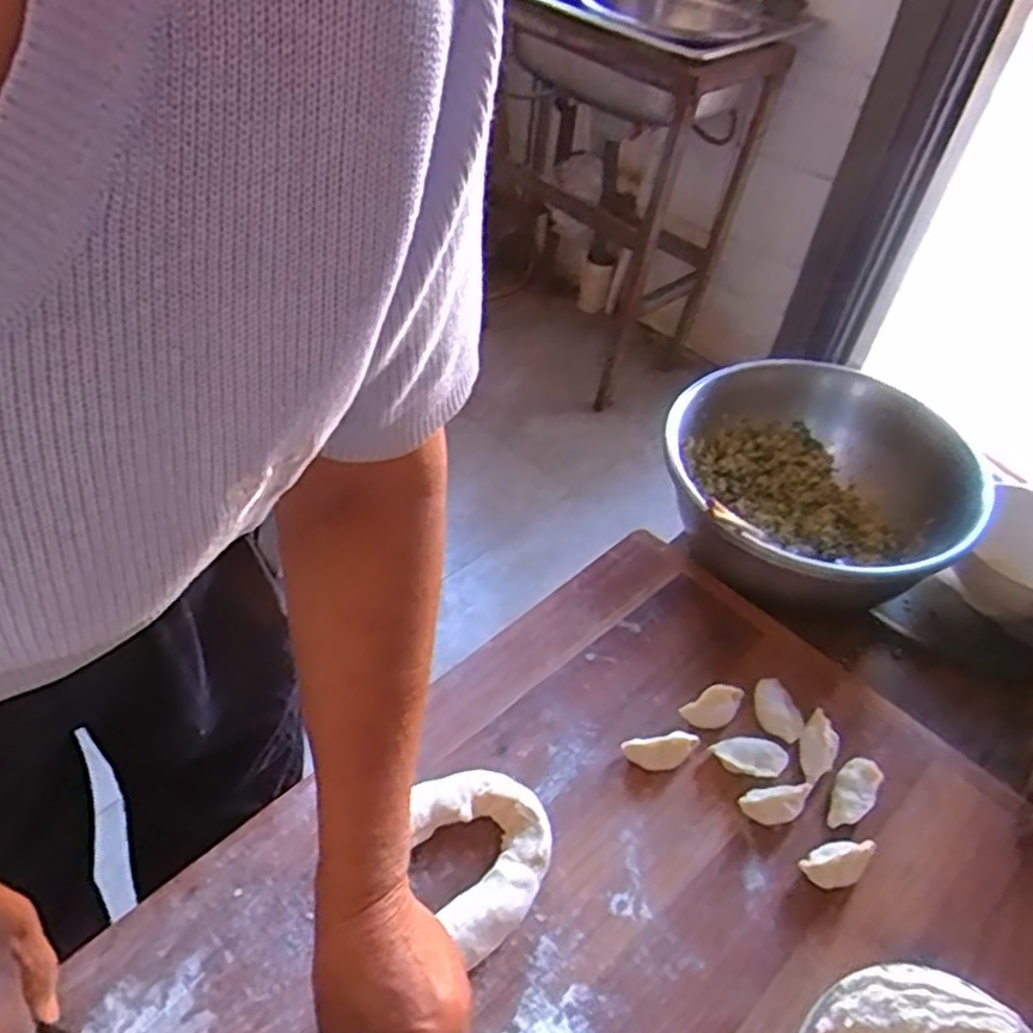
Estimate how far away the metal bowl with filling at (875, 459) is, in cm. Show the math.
Edge pixels: (673, 488), (995, 488)
True size ≈ 29.0 cm
Size in the image = 995 - 673 = 322 px
Focal length ≈ 820 px
Distance = focal length * true size / size in the image = 820 * 29.0 / 322 = 73.9 cm
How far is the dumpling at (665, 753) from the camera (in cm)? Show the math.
Edge pixels: (623, 755), (699, 740)
True size ≈ 5.5 cm
Size in the image = sqrt((699 - 623)^2 + (755 - 740)^2) = 77 px
Distance = focal length * true size / size in the image = 820 * 5.5 / 77 = 58.6 cm
